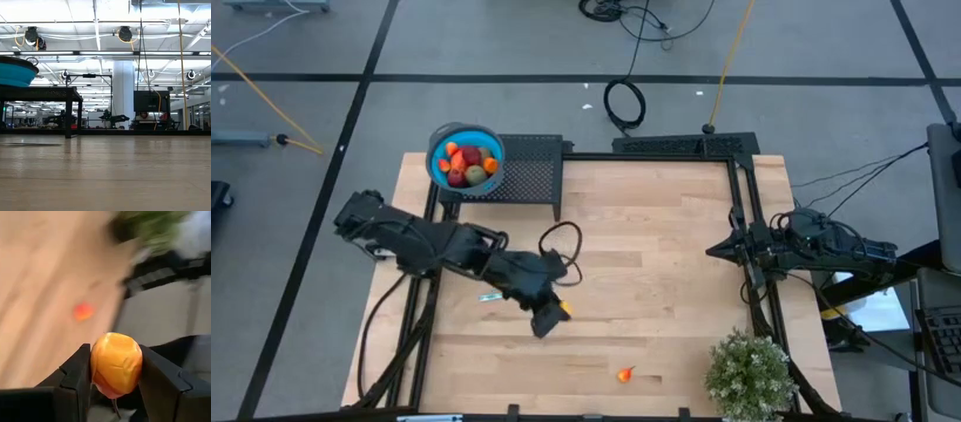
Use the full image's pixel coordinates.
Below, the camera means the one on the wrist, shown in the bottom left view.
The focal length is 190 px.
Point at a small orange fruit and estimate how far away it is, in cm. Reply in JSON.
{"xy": [117, 364], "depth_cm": 8.5}
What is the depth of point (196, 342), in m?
0.549
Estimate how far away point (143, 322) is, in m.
1.812
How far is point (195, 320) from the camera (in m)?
2.417
